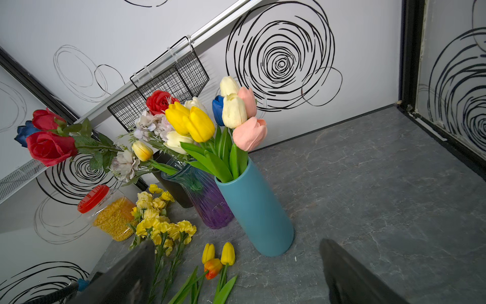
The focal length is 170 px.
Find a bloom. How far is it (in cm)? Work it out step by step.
Pixel: (250, 133)
Opposite edges: (236, 145), (265, 121)
Apparent size = √((265 - 236)² + (145 - 121)²) = 38 px
True size ≈ 4.5 cm
Depth = focal length × true size / apparent size = 170 × 4.5 / 38 = 20.1 cm
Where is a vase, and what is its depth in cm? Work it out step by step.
Pixel: (257, 209)
Opposite edges: (238, 222), (276, 198)
Apparent size = √((276 - 238)² + (222 - 198)²) = 45 px
True size ≈ 8.4 cm
Depth = focal length × true size / apparent size = 170 × 8.4 / 45 = 31.7 cm
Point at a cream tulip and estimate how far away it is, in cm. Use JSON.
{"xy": [173, 144], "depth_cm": 25.8}
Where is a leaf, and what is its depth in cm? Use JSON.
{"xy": [233, 155], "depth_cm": 24.8}
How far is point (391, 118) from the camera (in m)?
0.48
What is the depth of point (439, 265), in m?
0.25
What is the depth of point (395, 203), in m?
0.33
